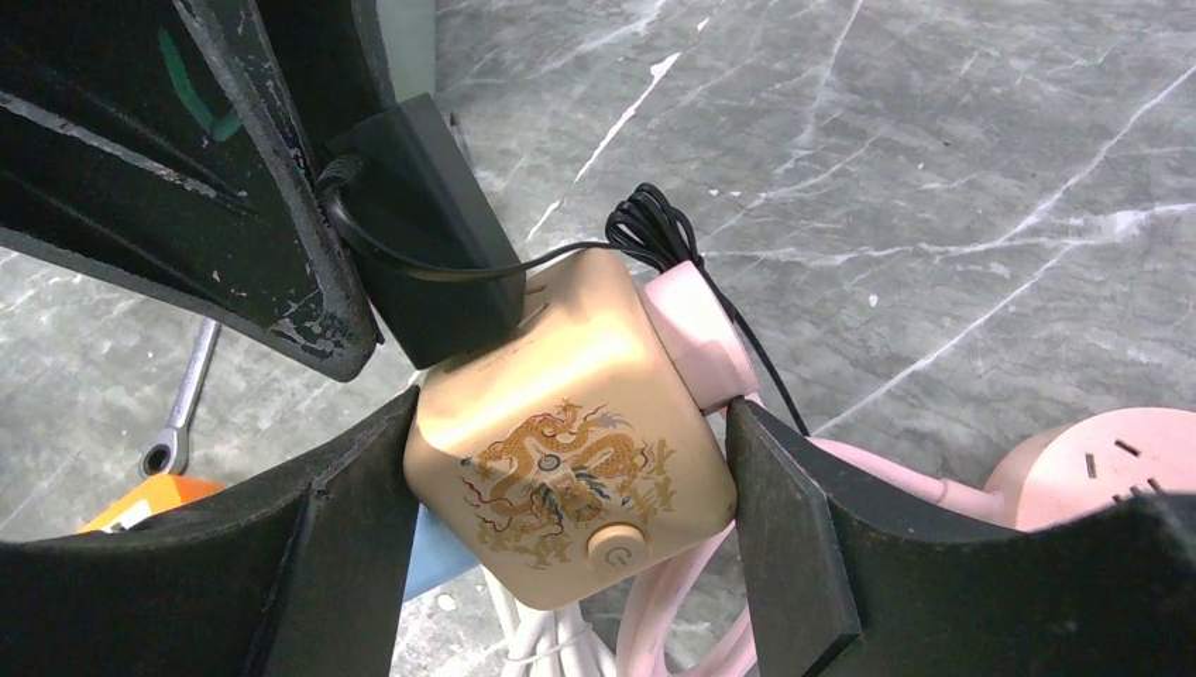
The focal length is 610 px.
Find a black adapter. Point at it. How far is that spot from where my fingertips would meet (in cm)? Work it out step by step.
Where the fingertips would meet: pixel (585, 412), depth: about 14.9 cm
Black adapter: pixel (412, 198), depth: about 11.4 cm
Forward = object depth - fingertip depth = 11.4 - 14.9 = -3.5 cm
Right of the fingertips: about -3.1 cm
Down from the fingertips: about -4.4 cm
Total distance = sqrt(forward^2 + right^2 + down^2) = sqrt((-3.5)^2 + (-3.1)^2 + (-4.4)^2) = 6.4 cm
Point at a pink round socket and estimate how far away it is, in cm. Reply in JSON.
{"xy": [1082, 466], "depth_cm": 20.3}
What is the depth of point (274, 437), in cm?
30.6
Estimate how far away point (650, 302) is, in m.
0.143
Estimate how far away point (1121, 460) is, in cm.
20.0
